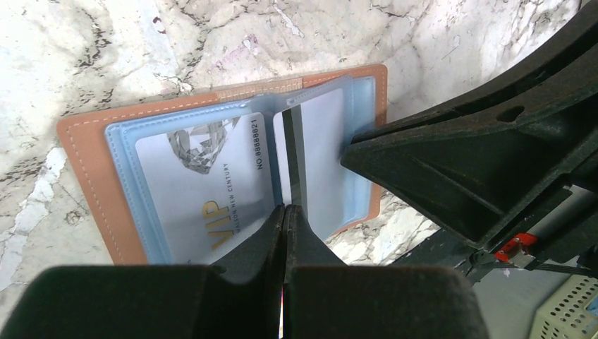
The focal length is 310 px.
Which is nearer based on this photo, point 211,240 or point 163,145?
point 163,145

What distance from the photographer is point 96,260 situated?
0.13m

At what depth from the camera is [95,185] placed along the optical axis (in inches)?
4.70

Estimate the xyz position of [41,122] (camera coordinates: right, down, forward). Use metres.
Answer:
(-0.092, -0.018, 0.106)

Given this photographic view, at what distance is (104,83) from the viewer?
0.367 feet

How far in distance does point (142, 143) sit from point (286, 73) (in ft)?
0.24

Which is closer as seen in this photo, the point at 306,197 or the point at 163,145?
the point at 163,145

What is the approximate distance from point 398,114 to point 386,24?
57 mm

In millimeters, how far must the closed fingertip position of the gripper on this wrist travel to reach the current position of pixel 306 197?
16

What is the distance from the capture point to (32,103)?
0.339 feet

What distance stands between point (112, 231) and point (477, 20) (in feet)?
0.83

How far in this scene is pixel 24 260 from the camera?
0.12 metres

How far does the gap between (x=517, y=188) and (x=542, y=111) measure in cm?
3.7

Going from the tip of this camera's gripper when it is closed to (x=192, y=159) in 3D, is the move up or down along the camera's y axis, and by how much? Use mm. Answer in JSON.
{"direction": "up", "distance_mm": 25}

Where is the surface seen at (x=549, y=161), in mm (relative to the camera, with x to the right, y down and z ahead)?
(95, -5, 117)

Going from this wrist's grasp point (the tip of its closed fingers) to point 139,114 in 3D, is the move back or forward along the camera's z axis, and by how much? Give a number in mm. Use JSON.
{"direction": "back", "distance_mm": 30}

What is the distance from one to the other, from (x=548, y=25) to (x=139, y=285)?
35.1 centimetres

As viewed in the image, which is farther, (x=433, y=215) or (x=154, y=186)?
(x=433, y=215)

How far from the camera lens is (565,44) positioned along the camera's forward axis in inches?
4.72

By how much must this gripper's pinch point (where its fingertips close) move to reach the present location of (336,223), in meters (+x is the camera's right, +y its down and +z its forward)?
(0.028, 0.012, 0.038)

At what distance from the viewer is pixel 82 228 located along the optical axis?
0.12 m

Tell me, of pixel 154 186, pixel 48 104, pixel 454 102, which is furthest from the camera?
pixel 454 102

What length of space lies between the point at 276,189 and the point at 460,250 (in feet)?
0.83

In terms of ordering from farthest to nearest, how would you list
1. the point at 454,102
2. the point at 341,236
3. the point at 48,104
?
1. the point at 341,236
2. the point at 454,102
3. the point at 48,104

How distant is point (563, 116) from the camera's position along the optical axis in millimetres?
107

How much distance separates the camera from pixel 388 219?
0.24 metres

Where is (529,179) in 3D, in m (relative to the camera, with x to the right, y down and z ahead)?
(0.093, 0.002, 0.123)
